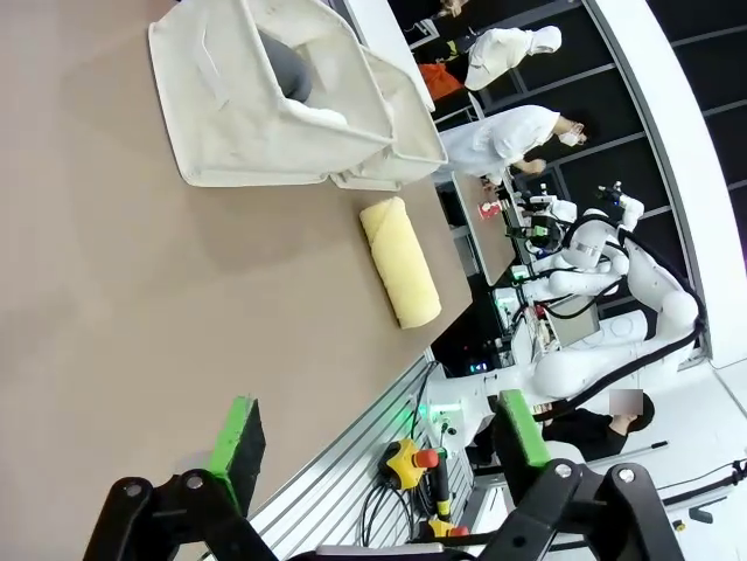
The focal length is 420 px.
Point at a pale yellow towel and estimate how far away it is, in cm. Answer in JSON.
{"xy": [399, 261], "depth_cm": 66.8}
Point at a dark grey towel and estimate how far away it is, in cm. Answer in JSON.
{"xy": [286, 64], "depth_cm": 48.5}
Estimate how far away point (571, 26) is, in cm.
315.0
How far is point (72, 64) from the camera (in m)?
0.282
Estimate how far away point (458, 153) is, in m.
2.045
